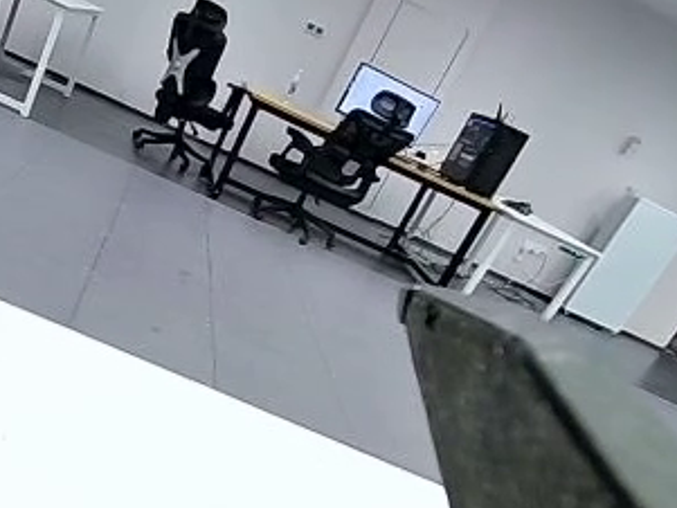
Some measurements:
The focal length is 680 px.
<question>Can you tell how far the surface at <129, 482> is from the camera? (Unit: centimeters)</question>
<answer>Estimated at 32.8 cm.</answer>
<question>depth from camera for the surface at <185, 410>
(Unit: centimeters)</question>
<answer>It's roughly 39.8 cm from the lens.</answer>
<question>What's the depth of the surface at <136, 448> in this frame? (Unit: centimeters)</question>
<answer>I'd say 35.0 cm.</answer>
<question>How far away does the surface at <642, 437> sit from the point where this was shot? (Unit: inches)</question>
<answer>The depth is 2.7 in.</answer>
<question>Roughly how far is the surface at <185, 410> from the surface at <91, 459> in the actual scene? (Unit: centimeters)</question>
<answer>Roughly 8.0 cm.</answer>
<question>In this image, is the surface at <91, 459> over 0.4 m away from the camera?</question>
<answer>no</answer>
